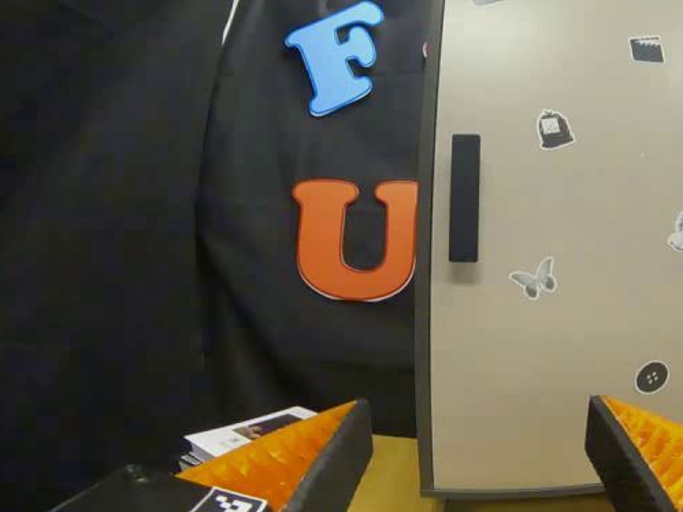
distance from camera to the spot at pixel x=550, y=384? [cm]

41.1cm

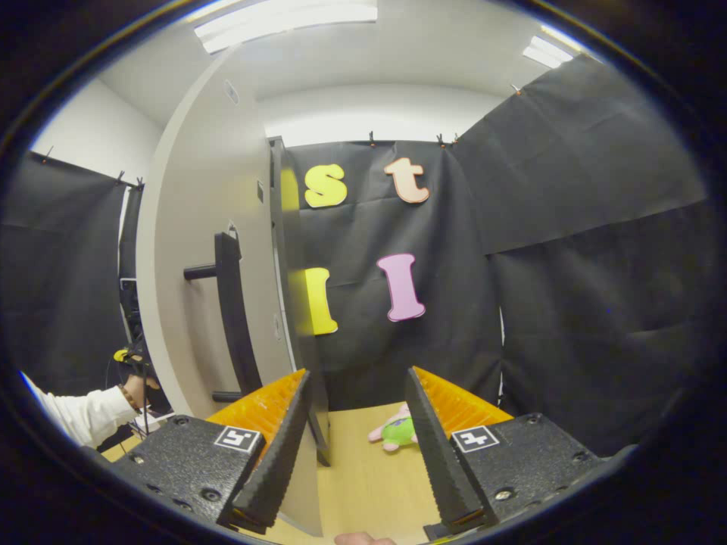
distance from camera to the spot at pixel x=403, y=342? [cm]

103.6cm

